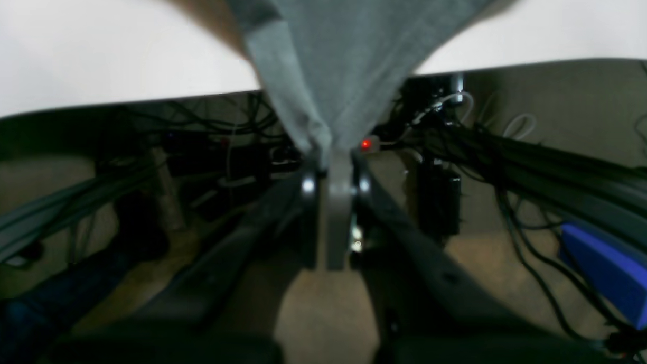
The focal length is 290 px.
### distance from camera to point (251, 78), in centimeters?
13.3 cm

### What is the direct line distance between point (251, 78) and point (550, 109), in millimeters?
1039 mm

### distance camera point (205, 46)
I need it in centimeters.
13.0 cm

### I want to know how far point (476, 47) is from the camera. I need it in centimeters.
12.4 cm

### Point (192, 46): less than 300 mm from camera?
Yes

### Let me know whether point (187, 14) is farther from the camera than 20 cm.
No

